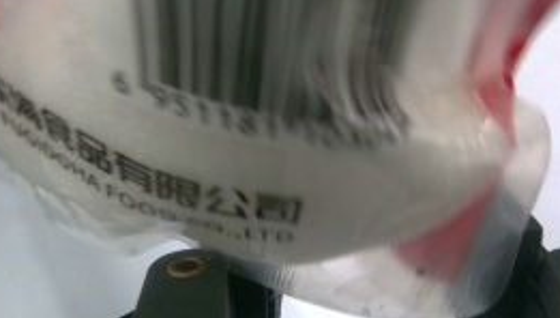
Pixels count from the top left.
[request] Does point [174, 65] lie beyond 7 centimetres of the camera? Return a boolean.
[reply] False
[request] Does point [61, 310] lie beyond 10 centimetres of the camera? Return a boolean.
[reply] True
[request] Does point [554, 48] lie beyond 65 centimetres of the camera? Return a boolean.
[reply] False
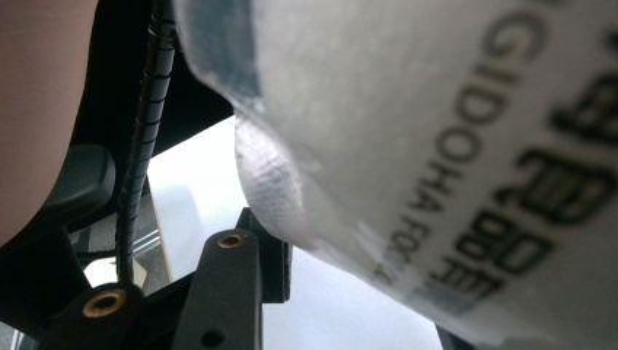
[request] Does point [302, 292] lie beyond 10 centimetres of the camera? Return a boolean.
[reply] True
[request] Does point [75, 180] lie beyond 10 centimetres of the camera? Return a boolean.
[reply] True
[request] Does point [321, 290] lie beyond 10 centimetres of the camera? Return a boolean.
[reply] True
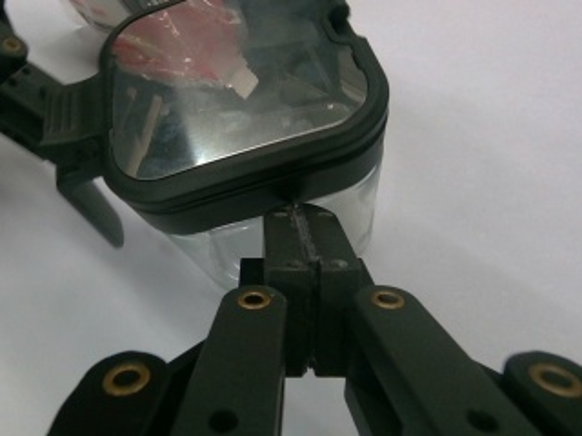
[request] Does point [71, 251] lie beyond 8.7 centimetres of the camera? Return a boolean.
[reply] True
[request] Does point [542, 137] lie beyond 8 centimetres of the camera? Return a boolean.
[reply] True
[request] Does point [242, 355] lie beyond 3.2 centimetres of the camera? Return a boolean.
[reply] True
